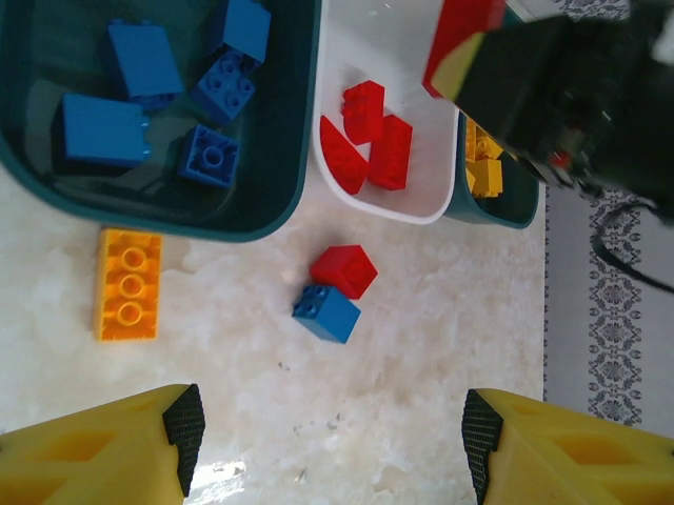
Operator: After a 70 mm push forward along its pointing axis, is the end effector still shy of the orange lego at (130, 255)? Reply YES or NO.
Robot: YES
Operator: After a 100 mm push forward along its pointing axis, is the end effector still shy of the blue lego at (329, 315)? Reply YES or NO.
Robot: YES
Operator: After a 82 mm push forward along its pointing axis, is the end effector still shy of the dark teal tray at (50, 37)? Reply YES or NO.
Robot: YES
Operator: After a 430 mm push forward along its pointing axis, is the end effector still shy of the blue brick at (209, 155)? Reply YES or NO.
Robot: NO
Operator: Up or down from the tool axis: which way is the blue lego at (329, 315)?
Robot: down
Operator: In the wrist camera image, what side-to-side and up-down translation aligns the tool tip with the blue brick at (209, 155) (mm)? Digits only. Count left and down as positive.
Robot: +83, -11
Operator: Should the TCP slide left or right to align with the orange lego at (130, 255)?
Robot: left
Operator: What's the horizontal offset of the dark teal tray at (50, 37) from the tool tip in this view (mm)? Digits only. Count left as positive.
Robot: +161
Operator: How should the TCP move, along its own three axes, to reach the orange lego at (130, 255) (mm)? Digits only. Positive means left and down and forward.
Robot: +119, +33, +147
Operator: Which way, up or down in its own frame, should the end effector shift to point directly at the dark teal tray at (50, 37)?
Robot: up
